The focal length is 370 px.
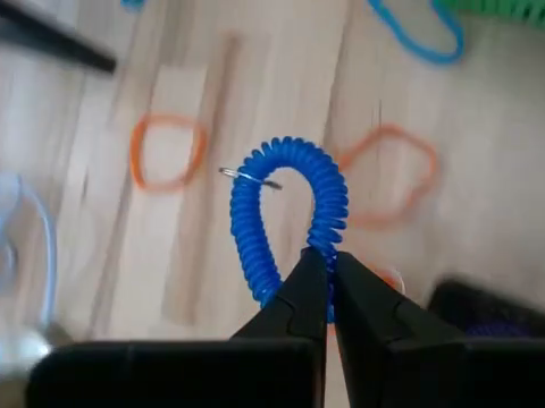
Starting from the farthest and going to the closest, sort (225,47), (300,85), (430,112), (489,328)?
(225,47), (300,85), (430,112), (489,328)

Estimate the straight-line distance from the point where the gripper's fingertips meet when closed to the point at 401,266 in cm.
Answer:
10.7

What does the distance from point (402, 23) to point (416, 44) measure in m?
0.02

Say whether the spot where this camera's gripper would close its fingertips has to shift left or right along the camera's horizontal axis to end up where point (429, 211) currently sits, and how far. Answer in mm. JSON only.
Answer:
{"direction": "right", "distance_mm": 69}

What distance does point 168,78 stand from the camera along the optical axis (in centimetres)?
27.3

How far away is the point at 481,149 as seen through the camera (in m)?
0.19

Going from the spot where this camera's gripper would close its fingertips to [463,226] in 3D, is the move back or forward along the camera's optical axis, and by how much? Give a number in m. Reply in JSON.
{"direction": "forward", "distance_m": 0.080}

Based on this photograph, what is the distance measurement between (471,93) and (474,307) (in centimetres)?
11.4

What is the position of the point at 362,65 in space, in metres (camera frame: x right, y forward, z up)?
(0.055, 0.218, 0.084)

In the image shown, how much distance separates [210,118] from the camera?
25.6 cm

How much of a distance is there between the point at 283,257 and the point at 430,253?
0.09 metres

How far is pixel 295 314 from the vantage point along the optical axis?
0.07 meters

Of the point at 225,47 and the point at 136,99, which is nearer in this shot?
the point at 225,47

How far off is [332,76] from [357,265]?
6.45 inches

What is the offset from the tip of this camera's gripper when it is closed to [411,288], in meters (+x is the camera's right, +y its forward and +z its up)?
(0.059, 0.088, -0.026)

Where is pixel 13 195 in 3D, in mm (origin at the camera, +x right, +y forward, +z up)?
(-220, 325, 7)

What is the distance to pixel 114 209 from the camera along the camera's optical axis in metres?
0.28

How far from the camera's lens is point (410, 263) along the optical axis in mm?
198

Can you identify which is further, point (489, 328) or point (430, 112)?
point (430, 112)

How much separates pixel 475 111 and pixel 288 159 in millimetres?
133

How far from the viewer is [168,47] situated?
10.87 inches

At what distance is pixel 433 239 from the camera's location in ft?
0.64

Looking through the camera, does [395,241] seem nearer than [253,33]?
Yes

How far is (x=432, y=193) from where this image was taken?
0.644ft

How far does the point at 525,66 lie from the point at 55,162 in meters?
0.34

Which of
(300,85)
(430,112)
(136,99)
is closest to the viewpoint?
(430,112)

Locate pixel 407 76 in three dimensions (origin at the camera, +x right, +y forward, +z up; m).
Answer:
(0.078, 0.207, 0.074)
